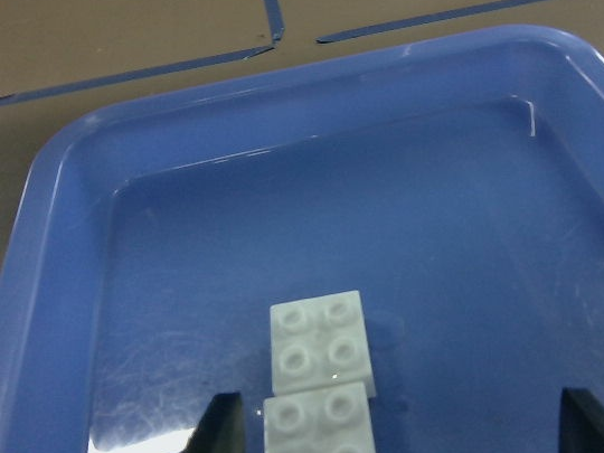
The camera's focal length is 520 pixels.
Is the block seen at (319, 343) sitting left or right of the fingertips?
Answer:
left
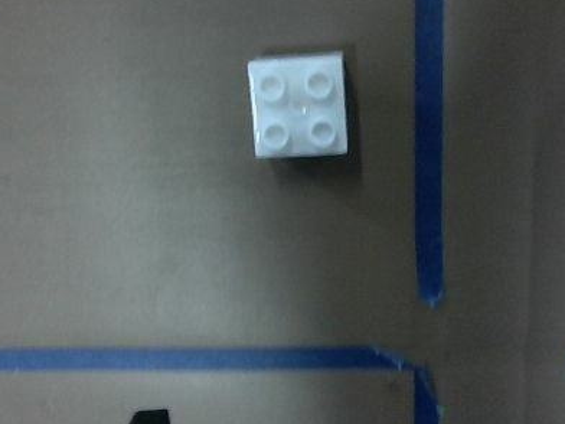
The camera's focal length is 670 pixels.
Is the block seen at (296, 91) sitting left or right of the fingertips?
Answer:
left
